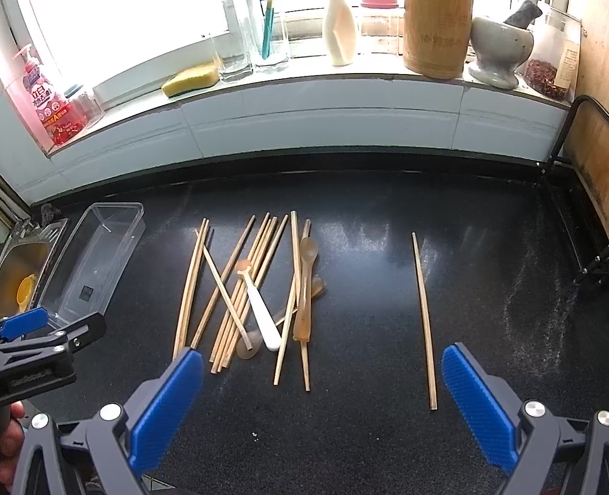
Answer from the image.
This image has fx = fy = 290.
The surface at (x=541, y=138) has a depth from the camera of 36.1 cm.
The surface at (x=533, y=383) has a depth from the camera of 25.4 cm.
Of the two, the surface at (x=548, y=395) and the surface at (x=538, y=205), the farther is the surface at (x=538, y=205).
